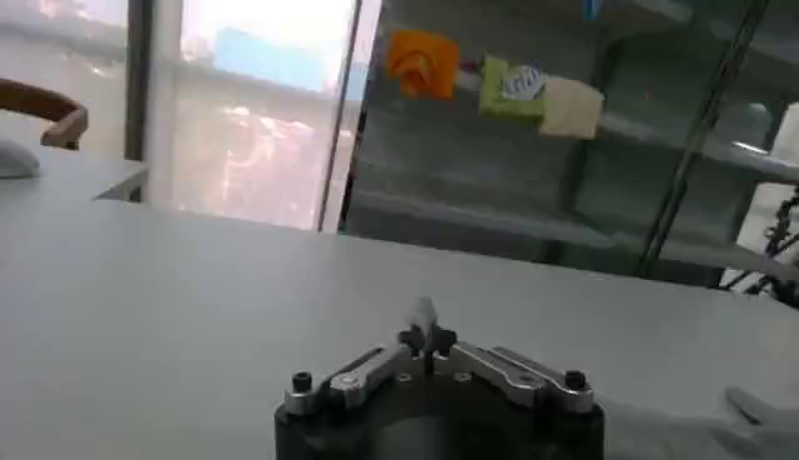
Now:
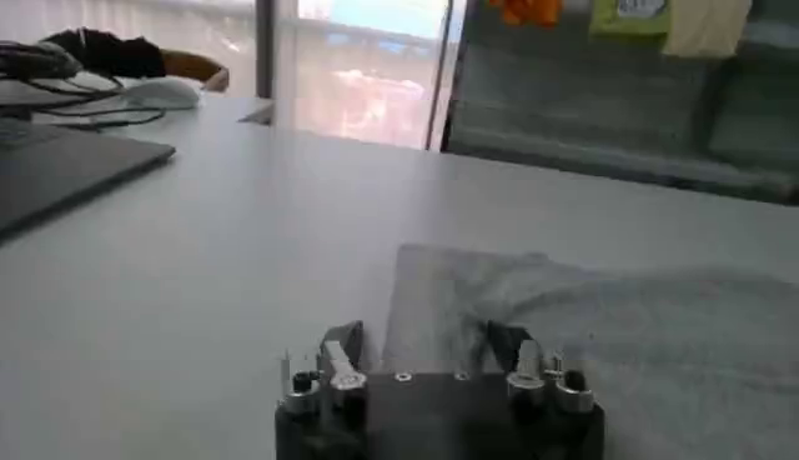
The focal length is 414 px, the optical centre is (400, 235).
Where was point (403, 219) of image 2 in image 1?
[318, 347]
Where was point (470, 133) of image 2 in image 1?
[369, 196]
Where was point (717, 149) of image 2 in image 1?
[582, 211]
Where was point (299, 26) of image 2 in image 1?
[180, 69]
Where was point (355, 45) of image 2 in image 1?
[244, 95]
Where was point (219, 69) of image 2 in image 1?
[74, 109]
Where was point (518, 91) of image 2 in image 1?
[413, 153]
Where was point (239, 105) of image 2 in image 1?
[99, 173]
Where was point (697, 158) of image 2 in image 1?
[569, 221]
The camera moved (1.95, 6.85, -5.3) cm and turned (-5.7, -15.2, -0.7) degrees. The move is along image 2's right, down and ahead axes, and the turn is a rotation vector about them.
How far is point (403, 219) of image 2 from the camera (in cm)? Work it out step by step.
Same point in image 1: (318, 347)
Lens distortion: small
Without the rotation = (318, 347) rotated by (5.7, 15.2, 0.7) degrees = (428, 302)
Shift in y = 302 - 219 = 83 px
Pixels from centre = 302 - 235 = 67 px
Depth = (focal length * move down - pixels from centre * move ahead) / shift = (414 * 6.85 - 67 * (-5.3)) / 83 = (2835.9 - (-355.1)) / 83 = 3191 / 83 = 38.4 cm
